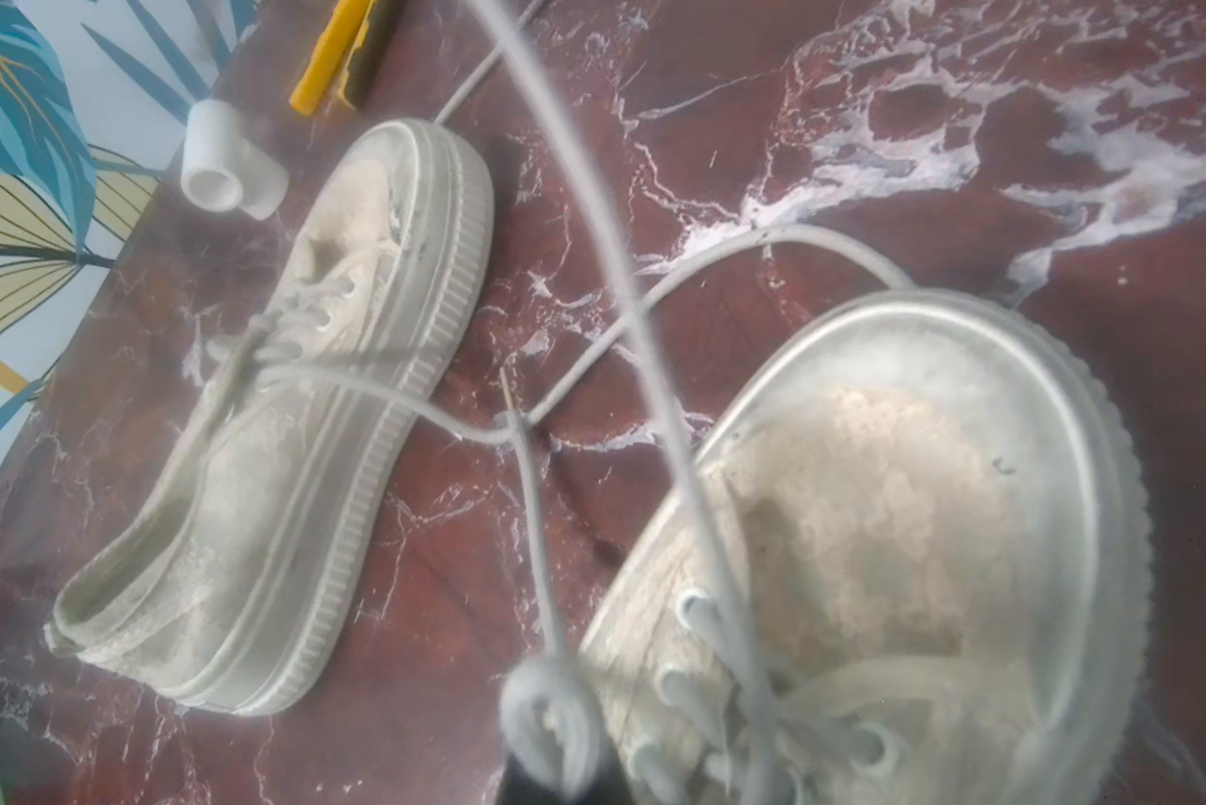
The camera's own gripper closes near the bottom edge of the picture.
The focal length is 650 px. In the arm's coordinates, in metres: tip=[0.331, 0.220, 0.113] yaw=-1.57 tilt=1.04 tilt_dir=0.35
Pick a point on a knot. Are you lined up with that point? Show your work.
Knot: at (556, 737)
Spot straight below the gripper: (667, 763)
Error right in the picture ≈ 0.002 m
Error up in the picture ≈ 0.003 m
Picture right, in the arm's axes = (cos(yaw), sin(yaw)) = (cos(-1.57), sin(-1.57)) = (0.001, -1.000)
Picture up, in the arm's axes = (-sin(yaw), cos(yaw)) = (1.000, 0.001)
Move = error right × picture right + error up × picture up = 0.002 × (0.001, -1.000) + 0.003 × (1.000, 0.001) = (0.003, -0.002) m
Goal = tip + move = (0.331, 0.220) + (0.003, -0.002) = (0.334, 0.218) m
Length of the move = √(0.003² + (-0.002)²) = 0.004 m
Lined up (within 0.02 m)? 0.004 < 0.02, so yes
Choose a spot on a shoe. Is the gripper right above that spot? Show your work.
Shoe: at (209, 604)
Spot straight below the gripper: (667, 763)
Error right in the picture ≈ -0.174 m
Error up in the picture ≈ 0.045 m
Picture right, in the arm's axes = (cos(yaw), sin(yaw)) = (cos(-1.57), sin(-1.57)) = (0.001, -1.000)
Picture up, in the arm's axes = (-sin(yaw), cos(yaw)) = (1.000, 0.001)
Move = error right × picture right + error up × picture up = -0.174 × (0.001, -1.000) + 0.045 × (1.000, 0.001) = (0.045, 0.174) m
Goal = tip + move = (0.331, 0.220) + (0.045, 0.174) = (0.376, 0.394) m
Length of the move = √(0.045² + 0.174²) = 0.180 m
Lined up (within 0.02 m)? 0.180 ≥ 0.02, so no
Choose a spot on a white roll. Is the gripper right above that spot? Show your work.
White roll: at (235, 174)
Spot straight below the gripper: (667, 763)
Error right in the picture ≈ -0.270 m
Error up in the picture ≈ 0.296 m
Picture right, in the arm's axes = (cos(yaw), sin(yaw)) = (cos(-1.57), sin(-1.57)) = (0.001, -1.000)
Picture up, in the arm's axes = (-sin(yaw), cos(yaw)) = (1.000, 0.001)
Move = error right × picture right + error up × picture up = -0.270 × (0.001, -1.000) + 0.296 × (1.000, 0.001) = (0.296, 0.270) m
Goal = tip + move = (0.331, 0.220) + (0.296, 0.270) = (0.627, 0.490) m
Length of the move = √(0.296² + 0.270²) = 0.401 m
Lined up (within 0.02 m)? 0.401 ≥ 0.02, so no
